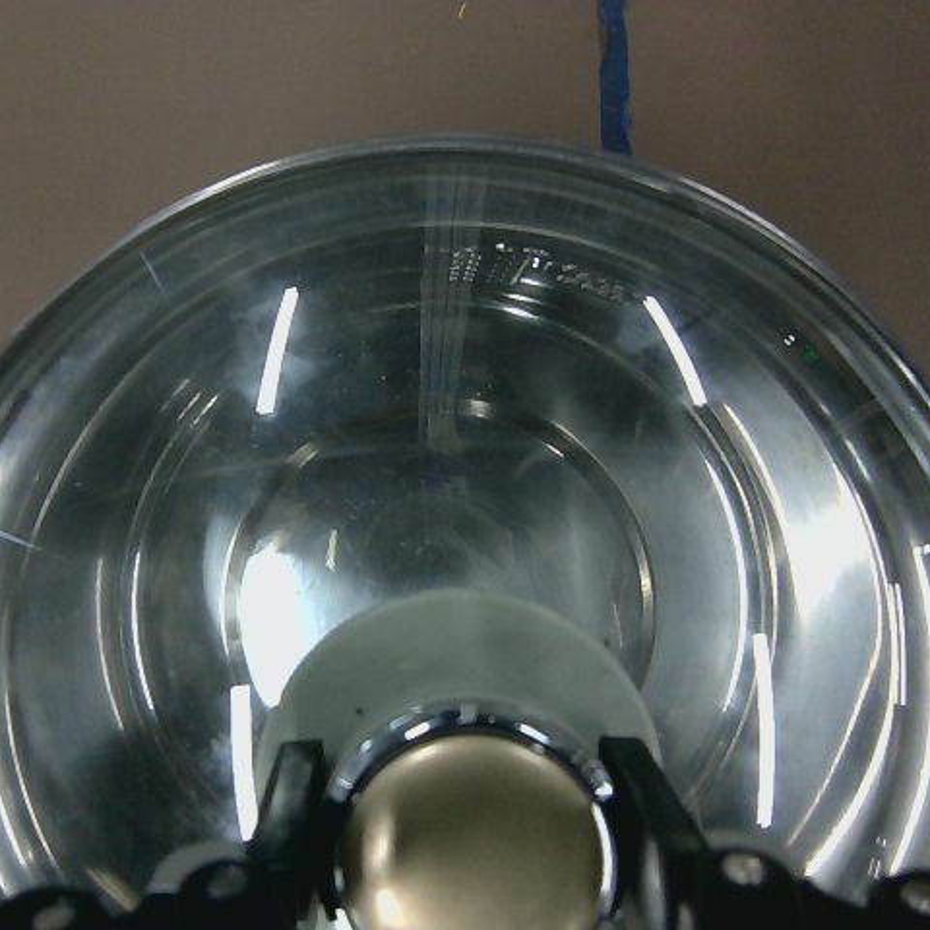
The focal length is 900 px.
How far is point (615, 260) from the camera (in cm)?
19.8
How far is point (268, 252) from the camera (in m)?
0.201
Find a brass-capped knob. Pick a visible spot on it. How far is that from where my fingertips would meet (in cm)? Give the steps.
Where the fingertips would meet: at (457, 789), depth ≈ 16.0 cm
Brass-capped knob: at (469, 834), depth ≈ 12.8 cm
Forward = object depth - fingertip depth = 12.8 - 16.0 = -3.2 cm
Right of the fingertips ≈ -0.1 cm
Down from the fingertips ≈ -0.5 cm
Total distance = sqrt(forward^2 + right^2 + down^2) = sqrt((-3.2)^2 + (-0.1)^2 + (-0.5)^2) = 3.2 cm
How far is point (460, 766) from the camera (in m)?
0.130
